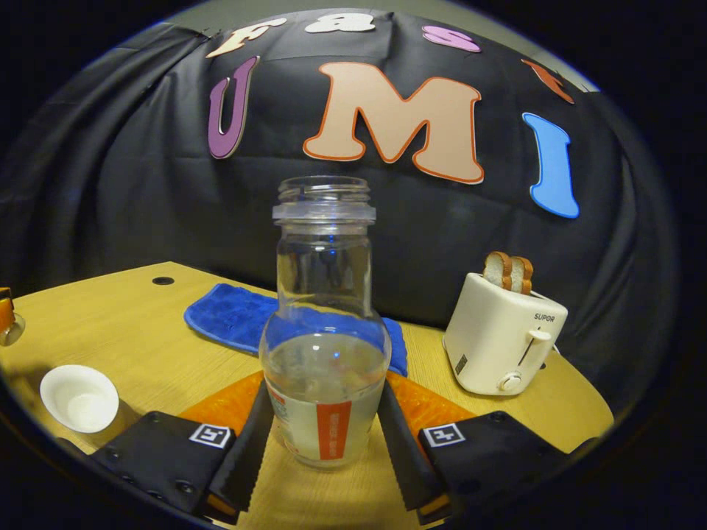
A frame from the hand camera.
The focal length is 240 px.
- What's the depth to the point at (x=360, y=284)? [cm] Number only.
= 8.9
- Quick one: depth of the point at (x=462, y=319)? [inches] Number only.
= 13.7
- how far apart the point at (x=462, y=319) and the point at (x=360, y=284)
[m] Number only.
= 0.326
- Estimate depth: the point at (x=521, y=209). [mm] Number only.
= 370
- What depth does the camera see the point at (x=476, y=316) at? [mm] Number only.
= 292
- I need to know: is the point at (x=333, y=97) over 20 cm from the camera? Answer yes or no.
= Yes
